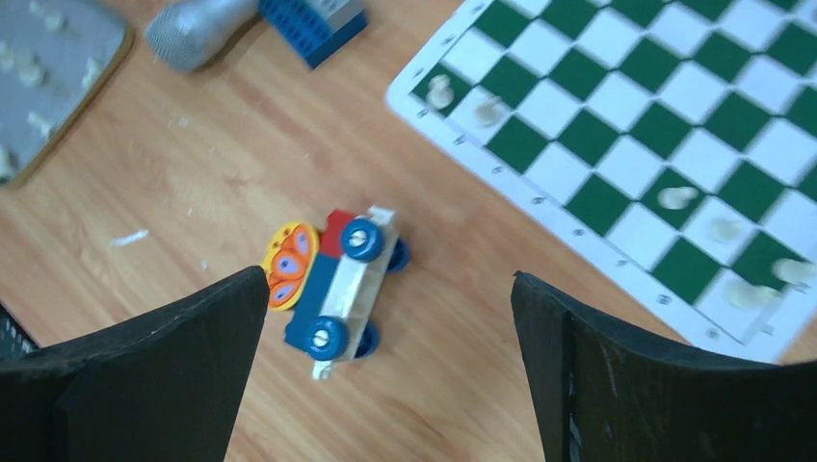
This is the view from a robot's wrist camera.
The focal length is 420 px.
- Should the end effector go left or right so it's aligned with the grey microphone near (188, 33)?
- The answer is left.
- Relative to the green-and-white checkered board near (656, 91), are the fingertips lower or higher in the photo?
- The fingertips are lower in the photo.
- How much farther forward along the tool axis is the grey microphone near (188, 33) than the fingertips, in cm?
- About 23.8 cm, forward only.
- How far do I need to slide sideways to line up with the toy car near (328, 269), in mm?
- 45 mm left, approximately.
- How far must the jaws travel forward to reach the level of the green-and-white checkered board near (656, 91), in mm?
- Looks like 196 mm.
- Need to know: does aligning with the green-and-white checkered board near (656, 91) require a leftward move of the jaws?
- no
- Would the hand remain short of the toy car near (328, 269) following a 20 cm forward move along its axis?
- no
